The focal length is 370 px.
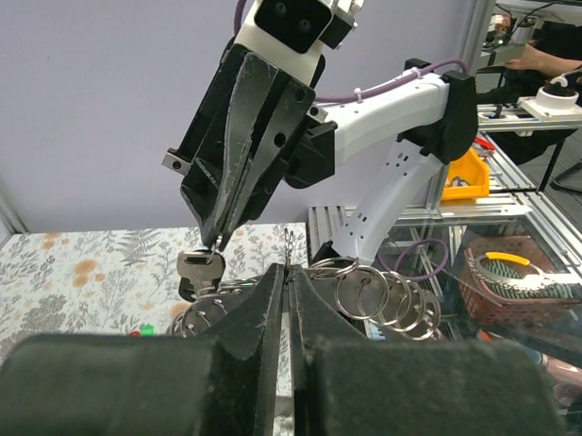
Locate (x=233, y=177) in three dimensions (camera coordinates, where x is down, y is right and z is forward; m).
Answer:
(-0.022, -0.032, 0.205)

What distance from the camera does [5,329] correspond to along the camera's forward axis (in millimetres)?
658

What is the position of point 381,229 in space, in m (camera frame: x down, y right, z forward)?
(0.017, 0.134, 0.542)

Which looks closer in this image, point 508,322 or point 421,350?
point 421,350

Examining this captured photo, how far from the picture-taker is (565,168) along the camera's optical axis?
253.5 centimetres

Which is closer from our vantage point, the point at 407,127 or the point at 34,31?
the point at 407,127

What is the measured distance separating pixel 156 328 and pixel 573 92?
138.5cm

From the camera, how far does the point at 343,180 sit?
86.6 centimetres

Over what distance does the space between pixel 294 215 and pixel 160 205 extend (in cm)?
32.7

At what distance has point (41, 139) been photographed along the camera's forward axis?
2.540 feet

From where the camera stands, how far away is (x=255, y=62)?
22.5cm

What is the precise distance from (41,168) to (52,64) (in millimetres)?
250

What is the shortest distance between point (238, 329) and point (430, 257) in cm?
76.4

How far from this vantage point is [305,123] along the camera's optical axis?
10.48 inches

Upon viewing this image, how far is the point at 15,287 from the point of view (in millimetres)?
738

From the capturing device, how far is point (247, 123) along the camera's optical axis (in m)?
0.222

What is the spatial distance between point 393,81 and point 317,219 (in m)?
0.473

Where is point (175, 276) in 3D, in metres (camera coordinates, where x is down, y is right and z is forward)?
(0.120, -0.235, 0.745)

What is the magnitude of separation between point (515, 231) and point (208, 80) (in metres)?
0.738

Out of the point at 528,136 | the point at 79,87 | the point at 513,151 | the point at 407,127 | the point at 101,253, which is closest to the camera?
the point at 407,127

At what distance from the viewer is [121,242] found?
837mm

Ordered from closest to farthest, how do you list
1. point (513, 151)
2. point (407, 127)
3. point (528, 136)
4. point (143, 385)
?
1. point (143, 385)
2. point (407, 127)
3. point (528, 136)
4. point (513, 151)
